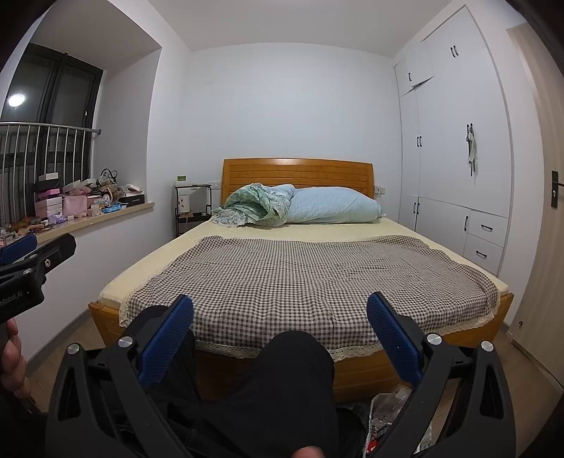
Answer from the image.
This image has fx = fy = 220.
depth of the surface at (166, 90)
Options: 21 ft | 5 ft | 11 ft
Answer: 5 ft
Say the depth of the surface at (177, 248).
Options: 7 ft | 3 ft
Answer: 3 ft
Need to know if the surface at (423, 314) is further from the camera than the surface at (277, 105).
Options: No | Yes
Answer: No
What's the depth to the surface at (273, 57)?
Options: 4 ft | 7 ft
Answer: 7 ft
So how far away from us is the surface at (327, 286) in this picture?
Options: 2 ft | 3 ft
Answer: 2 ft
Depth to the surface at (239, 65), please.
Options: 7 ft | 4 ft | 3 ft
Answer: 7 ft
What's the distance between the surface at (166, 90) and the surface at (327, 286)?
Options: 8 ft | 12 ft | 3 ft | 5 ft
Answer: 8 ft
